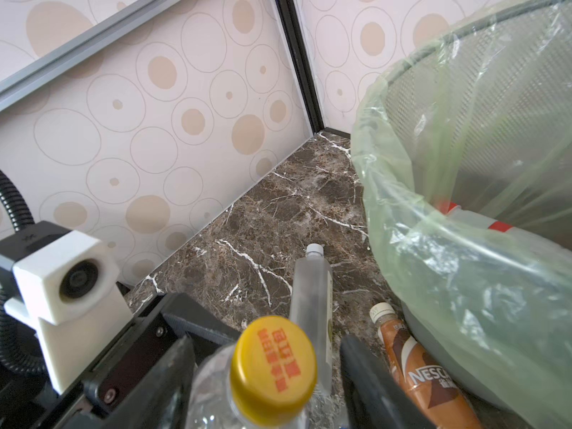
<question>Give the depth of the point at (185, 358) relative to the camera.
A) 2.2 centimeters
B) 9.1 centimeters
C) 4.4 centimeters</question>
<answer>B) 9.1 centimeters</answer>
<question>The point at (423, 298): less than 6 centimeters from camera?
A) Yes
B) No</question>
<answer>B) No</answer>
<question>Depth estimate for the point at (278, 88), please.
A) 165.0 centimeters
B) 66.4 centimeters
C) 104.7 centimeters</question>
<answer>B) 66.4 centimeters</answer>
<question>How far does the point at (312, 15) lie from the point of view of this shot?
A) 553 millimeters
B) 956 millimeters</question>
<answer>A) 553 millimeters</answer>
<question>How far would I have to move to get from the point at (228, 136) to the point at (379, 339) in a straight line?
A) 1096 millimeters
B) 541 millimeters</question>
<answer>B) 541 millimeters</answer>
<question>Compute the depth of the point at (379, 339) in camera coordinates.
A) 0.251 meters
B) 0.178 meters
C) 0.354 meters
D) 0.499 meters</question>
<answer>C) 0.354 meters</answer>
